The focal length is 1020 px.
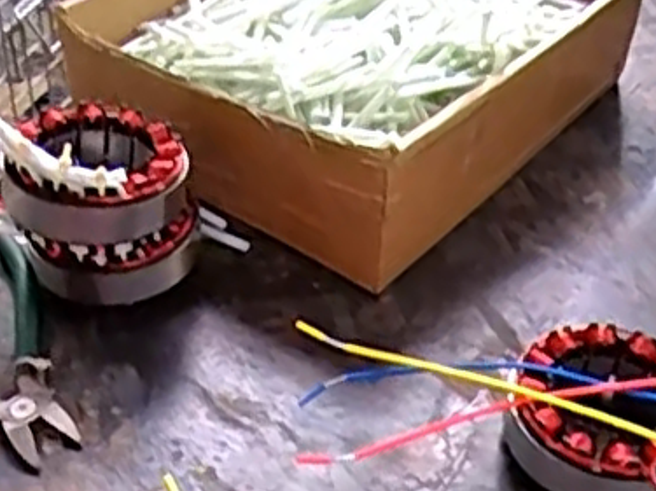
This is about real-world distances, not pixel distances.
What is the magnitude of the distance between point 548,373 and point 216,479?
0.501 ft

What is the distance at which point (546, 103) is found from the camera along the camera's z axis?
61.5 centimetres

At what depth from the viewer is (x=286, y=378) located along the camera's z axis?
49.8 cm

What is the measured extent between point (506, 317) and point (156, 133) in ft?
0.668

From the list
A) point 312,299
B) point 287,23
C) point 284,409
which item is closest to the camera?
point 284,409

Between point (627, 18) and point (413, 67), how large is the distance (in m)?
0.204

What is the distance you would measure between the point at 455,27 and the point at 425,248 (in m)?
0.131

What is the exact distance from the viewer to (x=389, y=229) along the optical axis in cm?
52.1

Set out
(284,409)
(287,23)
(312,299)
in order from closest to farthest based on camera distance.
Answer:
1. (284,409)
2. (312,299)
3. (287,23)

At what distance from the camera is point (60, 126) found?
1.702 feet

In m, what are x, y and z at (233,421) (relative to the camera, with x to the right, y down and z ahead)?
(-0.043, 0.081, 0.477)

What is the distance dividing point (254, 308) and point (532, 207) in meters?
0.185

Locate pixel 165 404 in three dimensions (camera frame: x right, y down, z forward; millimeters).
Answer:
(-76, 74, 487)

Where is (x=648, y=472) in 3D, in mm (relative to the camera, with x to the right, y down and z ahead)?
(130, 93, 417)

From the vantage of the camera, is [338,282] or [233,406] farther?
[338,282]

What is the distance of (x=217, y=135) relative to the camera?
0.562 m

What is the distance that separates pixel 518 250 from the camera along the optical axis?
57.9 cm

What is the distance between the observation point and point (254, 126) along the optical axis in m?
0.522

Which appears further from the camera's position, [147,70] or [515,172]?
[515,172]

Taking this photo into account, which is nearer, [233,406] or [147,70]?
[233,406]

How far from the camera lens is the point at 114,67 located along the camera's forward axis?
56.7 cm

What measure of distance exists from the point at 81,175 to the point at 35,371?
9.7 cm

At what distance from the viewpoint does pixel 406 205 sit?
526mm
